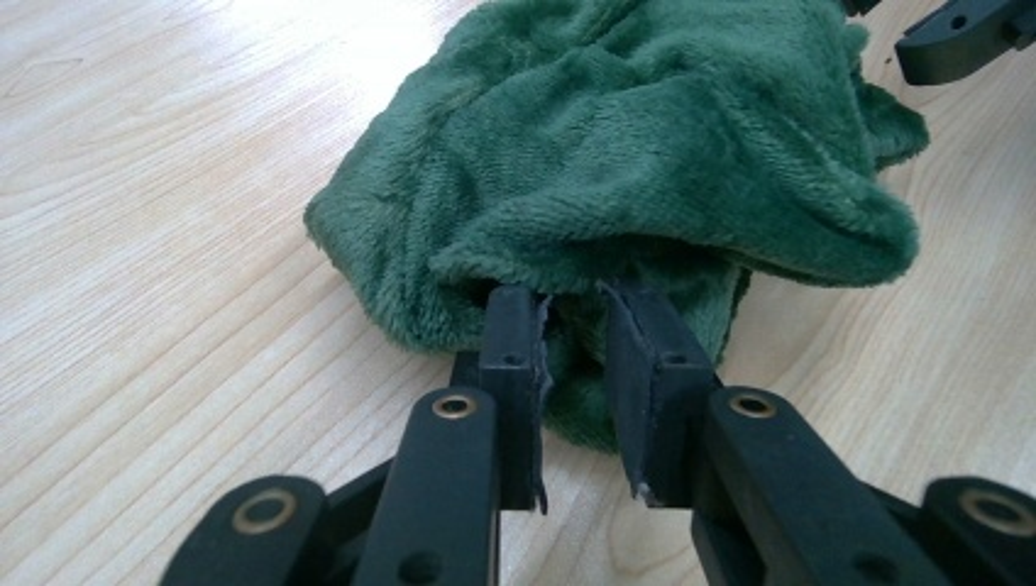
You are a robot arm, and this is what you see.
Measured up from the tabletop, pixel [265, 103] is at 0 millimeters.
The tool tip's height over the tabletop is 37 millimeters.
